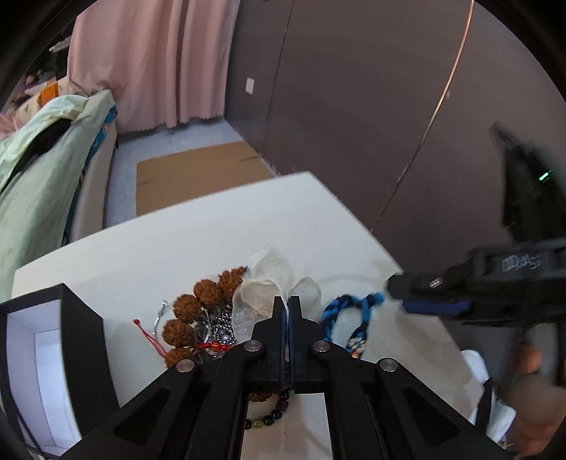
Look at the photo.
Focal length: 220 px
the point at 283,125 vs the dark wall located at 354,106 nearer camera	The dark wall located at 354,106.
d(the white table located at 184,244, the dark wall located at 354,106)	62.9 centimetres.
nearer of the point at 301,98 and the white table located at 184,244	The white table located at 184,244.
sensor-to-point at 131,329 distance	12.8 centimetres.
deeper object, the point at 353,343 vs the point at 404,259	The point at 404,259.
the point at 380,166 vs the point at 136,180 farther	The point at 136,180.
